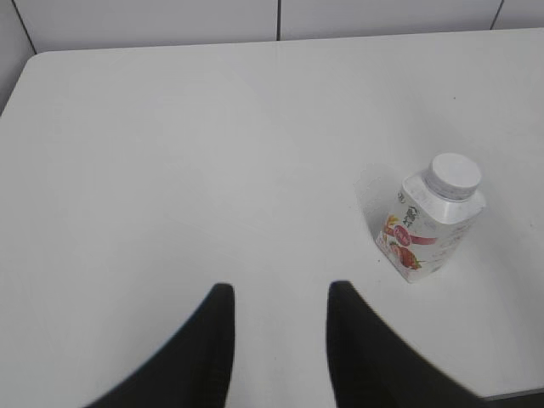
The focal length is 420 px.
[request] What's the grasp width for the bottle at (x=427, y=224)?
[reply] 6.0 cm
